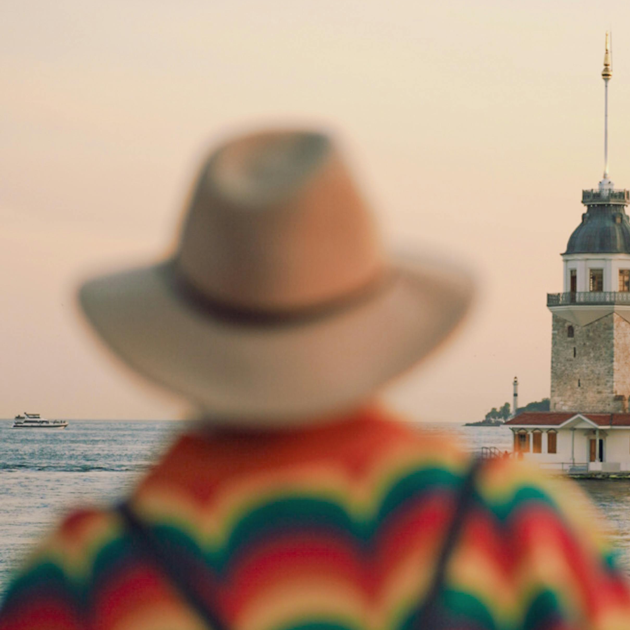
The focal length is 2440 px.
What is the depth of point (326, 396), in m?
2.116
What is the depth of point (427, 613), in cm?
210.2
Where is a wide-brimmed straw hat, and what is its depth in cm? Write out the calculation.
Position in the image: (277, 290)
Edges: (83, 309), (465, 274)
Span in pixels = √((465 − 83)² + (309 − 274)²) = 384 px
Physical span ≈ 33.7 cm
Distance from the camera = focal length × physical span / span in pixels = 2440 × 33.7 / 384 = 214.1 cm
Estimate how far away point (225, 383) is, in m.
2.118
